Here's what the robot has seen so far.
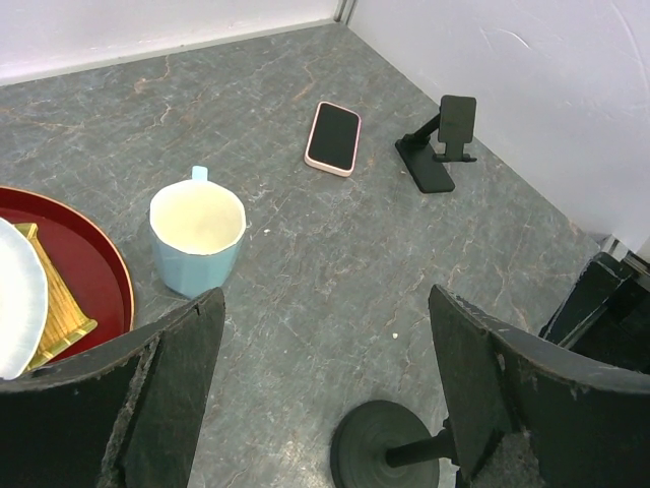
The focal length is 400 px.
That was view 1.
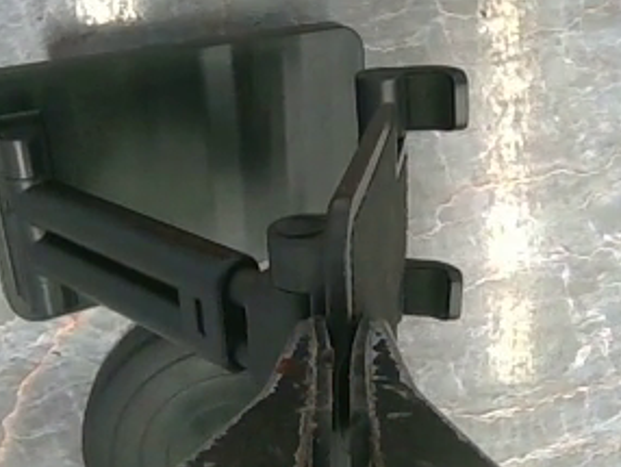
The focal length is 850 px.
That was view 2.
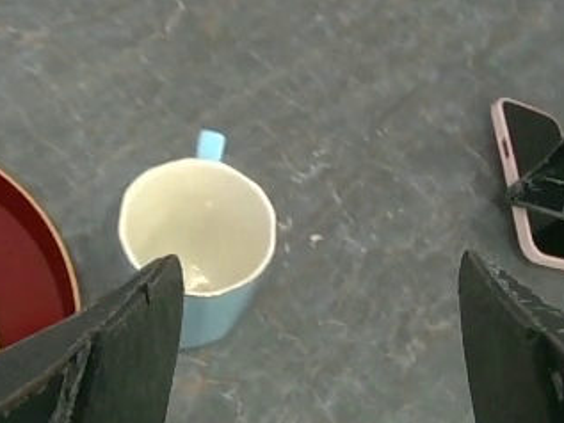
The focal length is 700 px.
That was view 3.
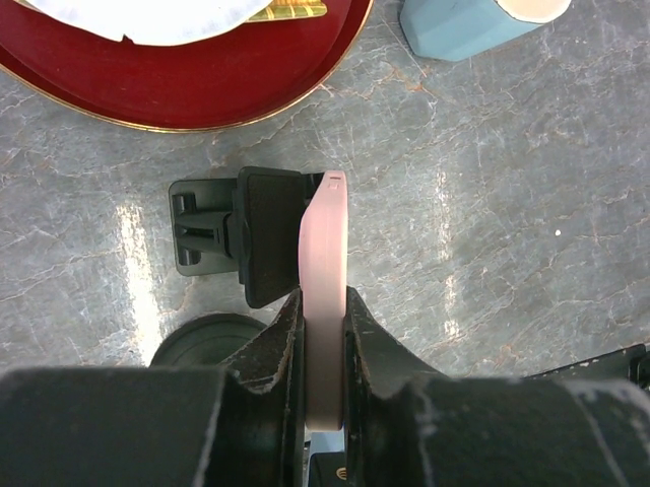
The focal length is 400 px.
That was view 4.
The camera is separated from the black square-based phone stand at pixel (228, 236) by 20.4 centimeters.
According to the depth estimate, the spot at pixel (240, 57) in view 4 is 28.9 centimeters from the camera.
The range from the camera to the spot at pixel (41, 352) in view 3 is 9.7 centimeters.
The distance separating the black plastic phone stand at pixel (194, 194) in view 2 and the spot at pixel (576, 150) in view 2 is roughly 13.7 centimeters.
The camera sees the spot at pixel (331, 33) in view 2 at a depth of 25.6 centimeters.
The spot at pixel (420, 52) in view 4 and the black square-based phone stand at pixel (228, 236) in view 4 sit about 23.4 centimeters from each other.
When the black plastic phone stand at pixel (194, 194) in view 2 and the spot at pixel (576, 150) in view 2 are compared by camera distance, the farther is the spot at pixel (576, 150) in view 2.
